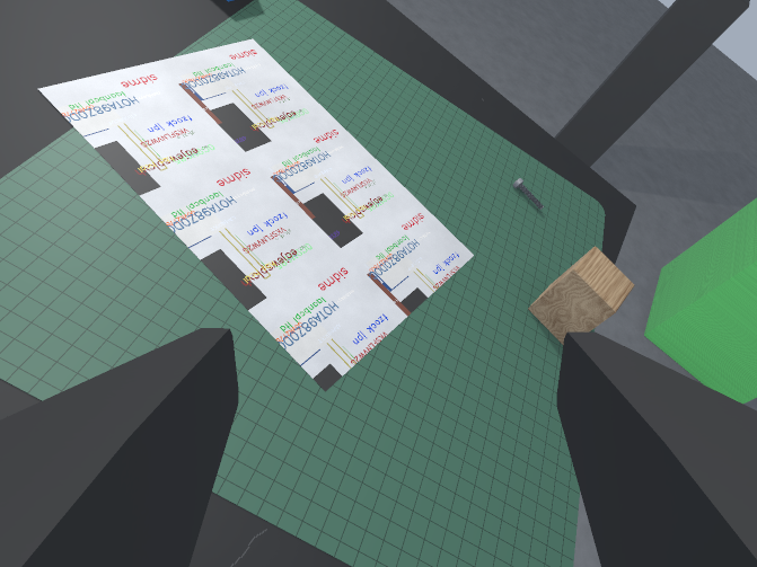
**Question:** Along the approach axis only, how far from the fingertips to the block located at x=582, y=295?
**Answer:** 34.3 cm

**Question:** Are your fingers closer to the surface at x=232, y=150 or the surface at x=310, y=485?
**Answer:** the surface at x=310, y=485

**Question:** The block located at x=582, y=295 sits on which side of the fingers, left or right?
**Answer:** right

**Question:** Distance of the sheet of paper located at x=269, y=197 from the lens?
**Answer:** 47.0 cm

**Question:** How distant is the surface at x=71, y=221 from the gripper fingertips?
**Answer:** 33.6 cm

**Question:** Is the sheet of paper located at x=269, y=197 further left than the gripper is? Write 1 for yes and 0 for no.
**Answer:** 1

